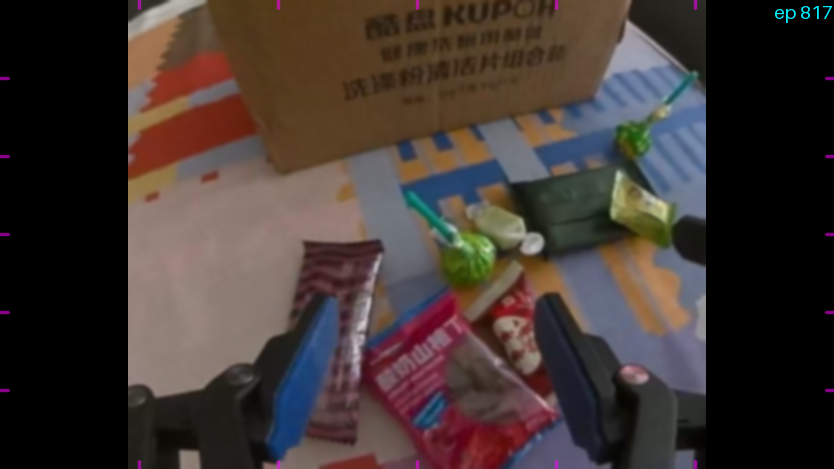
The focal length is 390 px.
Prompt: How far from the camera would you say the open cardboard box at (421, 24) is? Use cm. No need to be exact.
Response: 17

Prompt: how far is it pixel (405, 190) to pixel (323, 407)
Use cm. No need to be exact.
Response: 13

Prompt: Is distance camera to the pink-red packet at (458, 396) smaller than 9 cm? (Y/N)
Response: N

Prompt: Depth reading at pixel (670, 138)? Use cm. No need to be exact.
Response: 23

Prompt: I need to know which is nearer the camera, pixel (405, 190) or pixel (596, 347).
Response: pixel (596, 347)

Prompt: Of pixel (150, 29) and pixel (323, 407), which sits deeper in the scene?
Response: pixel (150, 29)

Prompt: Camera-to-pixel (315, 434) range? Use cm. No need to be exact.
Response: 14

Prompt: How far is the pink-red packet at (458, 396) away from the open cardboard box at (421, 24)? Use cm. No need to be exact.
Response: 17

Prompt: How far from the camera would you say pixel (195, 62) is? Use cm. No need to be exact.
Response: 32

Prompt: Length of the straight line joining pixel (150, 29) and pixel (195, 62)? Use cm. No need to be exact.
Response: 20

